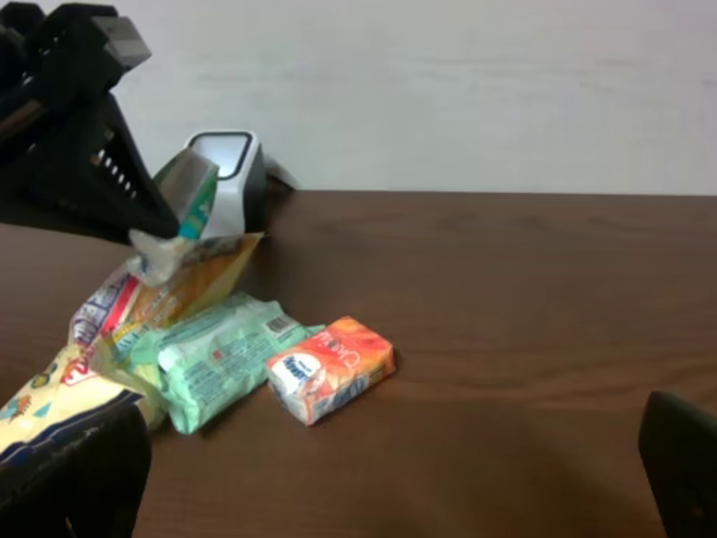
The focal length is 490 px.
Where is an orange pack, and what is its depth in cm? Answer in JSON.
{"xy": [326, 368], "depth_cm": 29.9}
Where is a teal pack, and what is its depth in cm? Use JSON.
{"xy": [211, 353], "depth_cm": 30.7}
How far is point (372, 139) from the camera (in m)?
0.588
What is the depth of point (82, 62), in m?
0.197
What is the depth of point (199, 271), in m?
0.340
